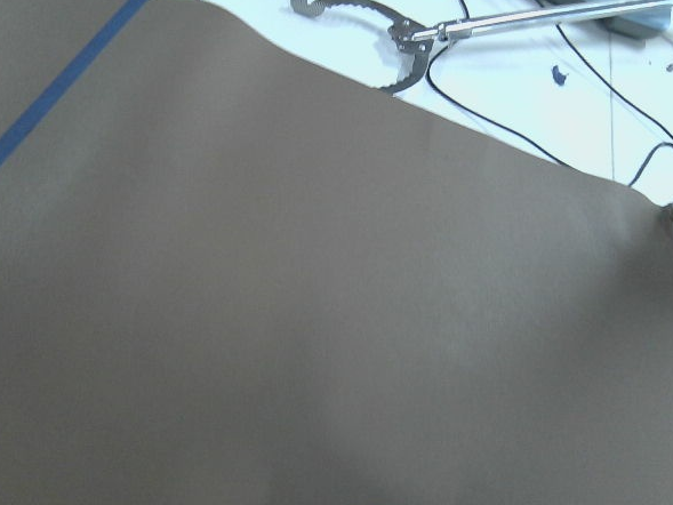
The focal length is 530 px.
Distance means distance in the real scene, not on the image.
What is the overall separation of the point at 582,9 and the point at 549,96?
10.8 cm

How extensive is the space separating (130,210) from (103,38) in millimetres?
123

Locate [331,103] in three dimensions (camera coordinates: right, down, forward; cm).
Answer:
(-0.3, -9.2, 33.0)

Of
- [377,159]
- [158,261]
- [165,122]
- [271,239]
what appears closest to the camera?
[158,261]

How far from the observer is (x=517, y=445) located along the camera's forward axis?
9.61 inches

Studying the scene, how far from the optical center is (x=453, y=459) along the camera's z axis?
0.764ft

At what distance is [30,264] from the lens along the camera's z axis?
231mm

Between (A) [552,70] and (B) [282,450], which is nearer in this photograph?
(B) [282,450]

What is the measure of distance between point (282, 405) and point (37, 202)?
0.485ft

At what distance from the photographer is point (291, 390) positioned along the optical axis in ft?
0.759

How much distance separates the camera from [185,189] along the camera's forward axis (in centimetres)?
27.1

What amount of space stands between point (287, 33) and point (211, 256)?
1.115 ft

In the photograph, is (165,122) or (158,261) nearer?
(158,261)

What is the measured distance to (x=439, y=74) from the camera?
544 mm

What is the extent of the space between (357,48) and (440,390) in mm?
391

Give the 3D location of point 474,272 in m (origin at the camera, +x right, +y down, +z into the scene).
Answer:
(0.075, 0.011, 0.290)

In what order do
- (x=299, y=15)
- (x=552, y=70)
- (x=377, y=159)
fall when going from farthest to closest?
(x=552, y=70) > (x=299, y=15) > (x=377, y=159)

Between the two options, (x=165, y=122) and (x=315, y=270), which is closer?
(x=315, y=270)

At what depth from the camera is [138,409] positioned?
212 millimetres

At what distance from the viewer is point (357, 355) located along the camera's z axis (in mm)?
247

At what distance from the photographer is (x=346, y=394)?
0.236 metres

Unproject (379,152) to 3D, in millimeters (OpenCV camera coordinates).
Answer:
(26, -60, 319)
